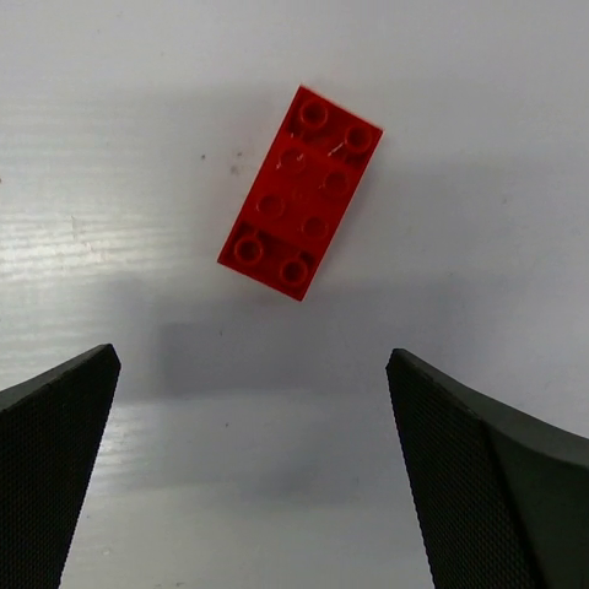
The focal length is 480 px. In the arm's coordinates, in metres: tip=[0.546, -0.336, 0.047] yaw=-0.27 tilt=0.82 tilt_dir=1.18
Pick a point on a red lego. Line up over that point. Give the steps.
Red lego: at (322, 150)
Spot straight below the gripper: (243, 340)
Gap right in the picture ≈ 0.024 m
Gap up in the picture ≈ 0.066 m
Picture right, in the arm's axes = (cos(yaw), sin(yaw)) = (cos(-0.27), sin(-0.27)) = (0.964, -0.267)
Picture up, in the arm's axes = (-sin(yaw), cos(yaw)) = (0.267, 0.964)
Move = gap right × picture right + gap up × picture up = 0.024 × (0.964, -0.267) + 0.066 × (0.267, 0.964) = (0.041, 0.057) m
Target = tip + move = (0.546, -0.336) + (0.041, 0.057) = (0.587, -0.279) m
Length of the move = √(0.041² + 0.057²) = 0.070 m
Lined up to begin with (within 0.02 m)? 0.070 ≥ 0.02, so no
